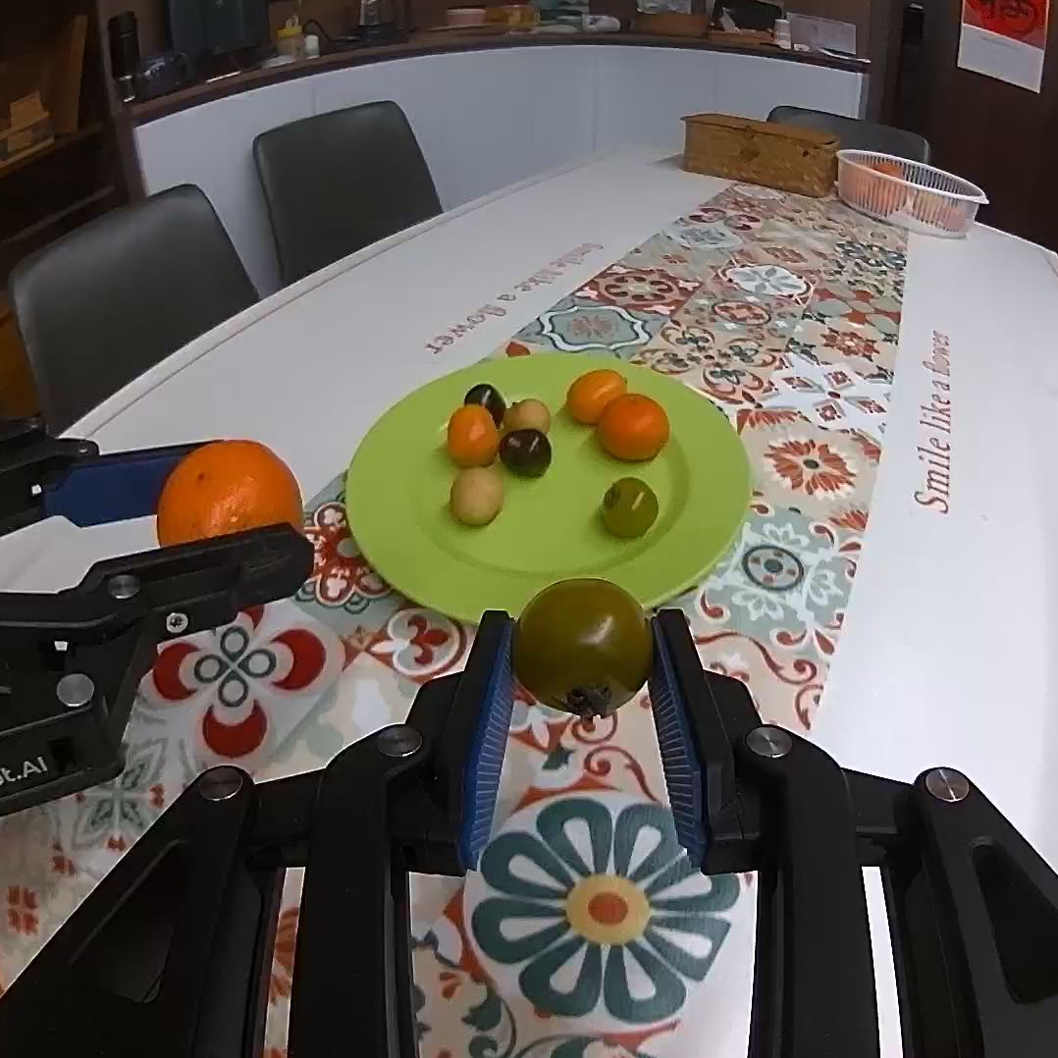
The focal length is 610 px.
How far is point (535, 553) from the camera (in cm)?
29.5
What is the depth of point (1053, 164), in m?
1.492
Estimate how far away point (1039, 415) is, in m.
0.400
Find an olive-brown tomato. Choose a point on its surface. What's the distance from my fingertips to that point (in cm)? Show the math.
Where the fingertips would meet: pixel (587, 630), depth ≈ 12.9 cm
Olive-brown tomato: pixel (584, 648), depth ≈ 10.5 cm
Forward = object depth − fingertip depth = 10.5 − 12.9 = -2.4 cm
Right of the fingertips ≈ -0.1 cm
Down from the fingertips ≈ -0.3 cm
Straight-line distance = √(forward² + right² + down²) = √((-2.4)² + (-0.1)² + (-0.3)²) = 2.4 cm
